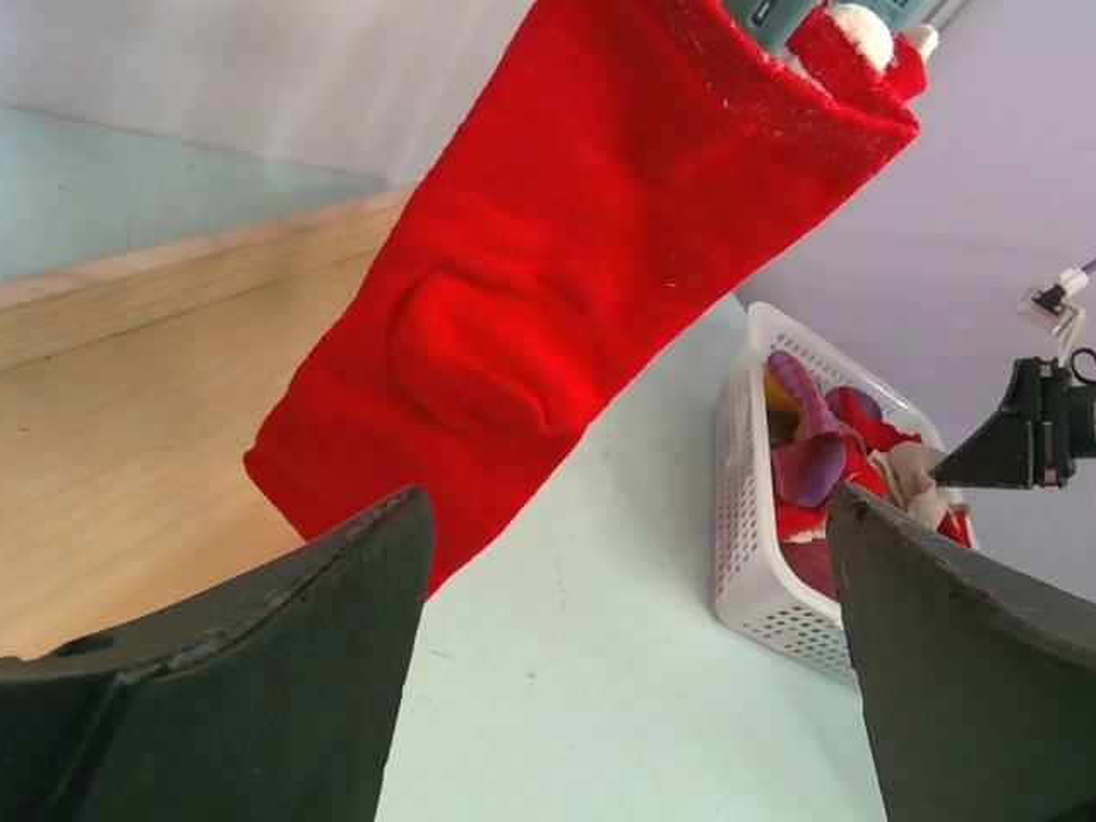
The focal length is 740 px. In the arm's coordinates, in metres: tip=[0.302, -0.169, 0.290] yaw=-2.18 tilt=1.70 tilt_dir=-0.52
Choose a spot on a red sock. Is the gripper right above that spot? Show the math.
Red sock: at (651, 158)
Going straight down, the gripper lands: below the image
Offset right in the image ≈ -0.020 m
Offset up in the image ≈ 0.072 m
Image right, in the arm's axes = (cos(yaw), sin(yaw)) = (cos(-2.18), sin(-2.18)) = (-0.572, -0.820)
Image up, in the arm's axes = (-sin(yaw), cos(yaw)) = (0.820, -0.572)
Move = offset right × image right + offset up × image up = -0.020 × (-0.572, -0.820) + 0.072 × (0.820, -0.572) = (0.070, -0.025) m
New position = tip + move = (0.302, -0.169) + (0.070, -0.025) = (0.372, -0.194) m
Length of the move = √(0.070² + (-0.025)²) = 0.074 m
Lined up (within 0.02 m)? 0.074 ≥ 0.02, so no
